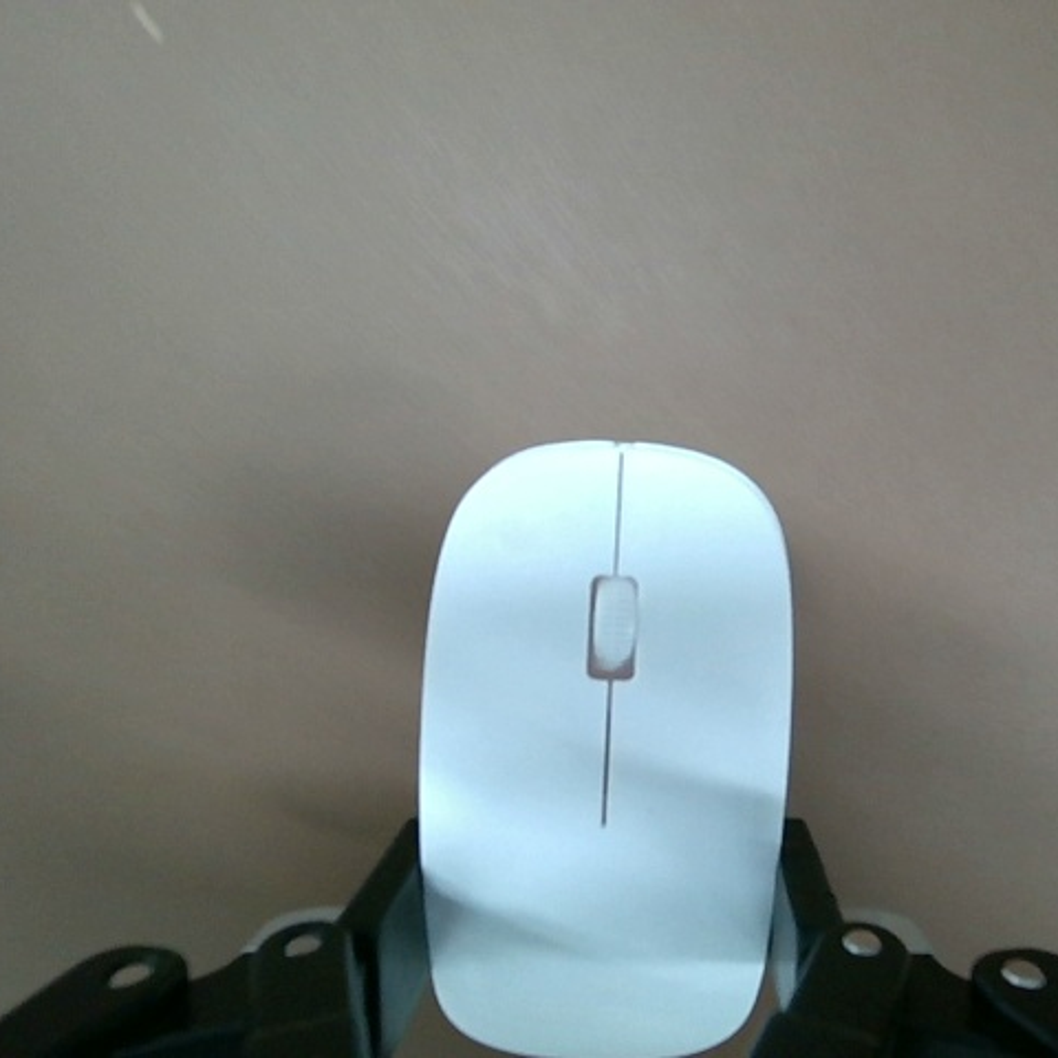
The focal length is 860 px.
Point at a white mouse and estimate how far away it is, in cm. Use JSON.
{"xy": [609, 704], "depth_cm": 13.0}
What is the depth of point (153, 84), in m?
0.19
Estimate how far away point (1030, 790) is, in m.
0.23
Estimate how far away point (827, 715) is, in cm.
21.9
